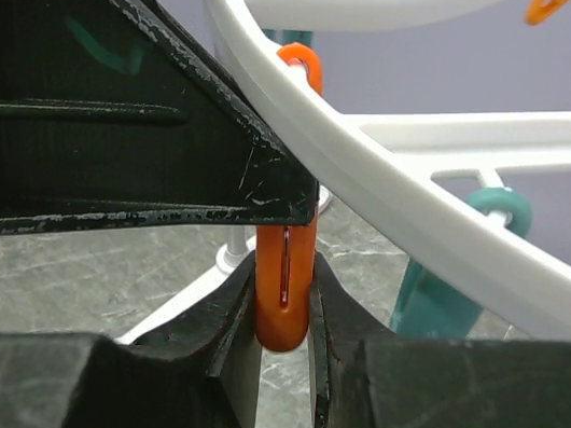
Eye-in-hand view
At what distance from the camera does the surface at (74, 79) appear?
9.1 cm
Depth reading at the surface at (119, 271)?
57.6 cm
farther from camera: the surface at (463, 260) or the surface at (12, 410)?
the surface at (463, 260)
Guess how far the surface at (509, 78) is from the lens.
47.1 cm
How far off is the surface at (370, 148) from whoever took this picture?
8.5 cm
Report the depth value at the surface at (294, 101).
9.1 cm
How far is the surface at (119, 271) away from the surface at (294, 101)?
54.5 cm
